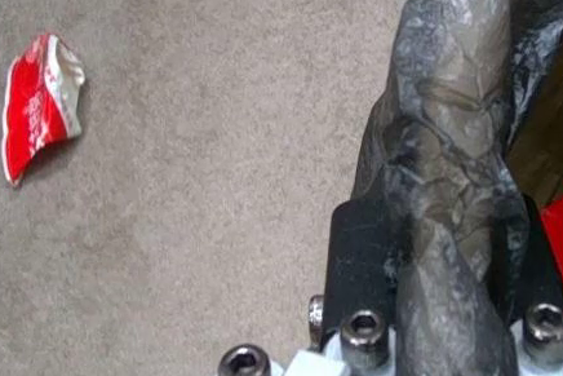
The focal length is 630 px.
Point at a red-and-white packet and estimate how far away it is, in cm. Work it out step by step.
Position in the image: (47, 78)
Edges: (4, 107), (77, 111)
Apparent size = √((77 − 4)² + (111 − 107)²) = 73 px
Actual size ≈ 9.2 cm
Depth = focal length × actual size ÷ apparent size = 630 × 9.2 ÷ 73 = 79.4 cm
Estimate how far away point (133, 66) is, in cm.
83.8
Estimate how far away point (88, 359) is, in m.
0.604
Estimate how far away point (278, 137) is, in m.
0.772
